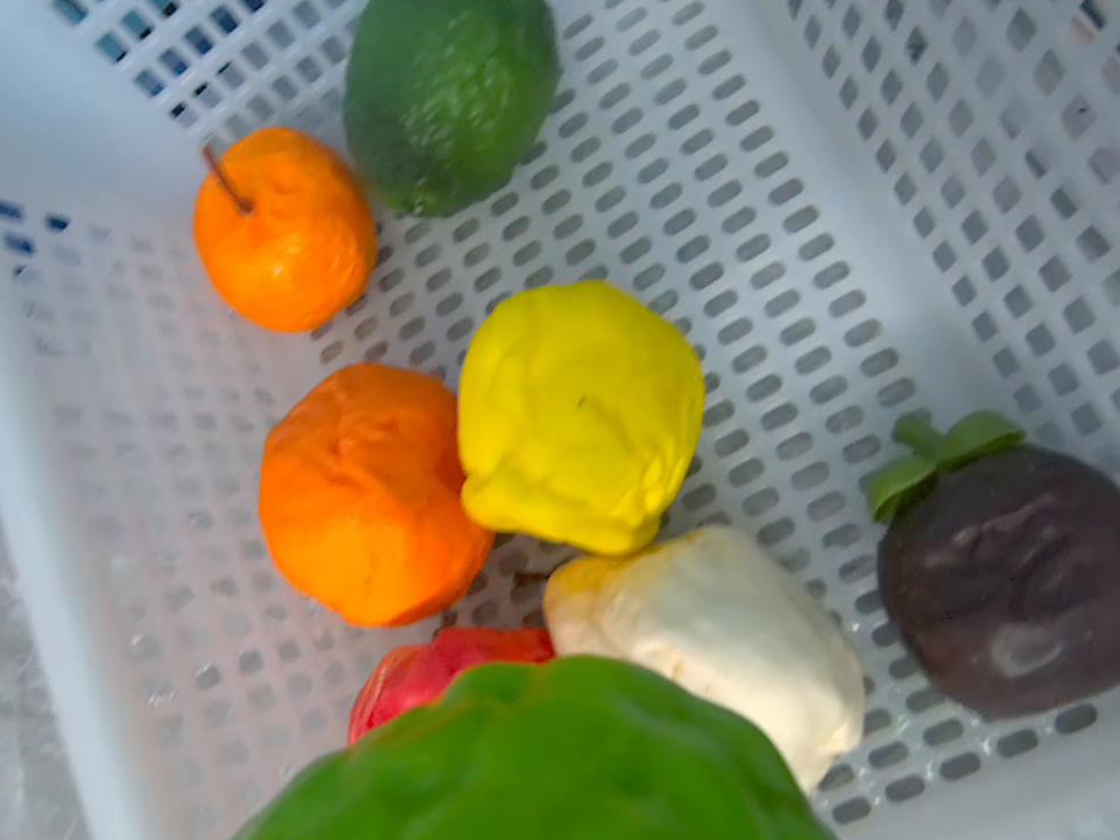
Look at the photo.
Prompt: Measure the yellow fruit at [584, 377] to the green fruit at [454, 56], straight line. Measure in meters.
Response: Roughly 0.097 meters.

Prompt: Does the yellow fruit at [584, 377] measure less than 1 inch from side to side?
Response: No.

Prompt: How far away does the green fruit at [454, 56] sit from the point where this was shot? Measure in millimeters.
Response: Roughly 215 millimeters.

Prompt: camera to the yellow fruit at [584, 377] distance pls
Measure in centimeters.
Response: Roughly 19.0 centimeters.

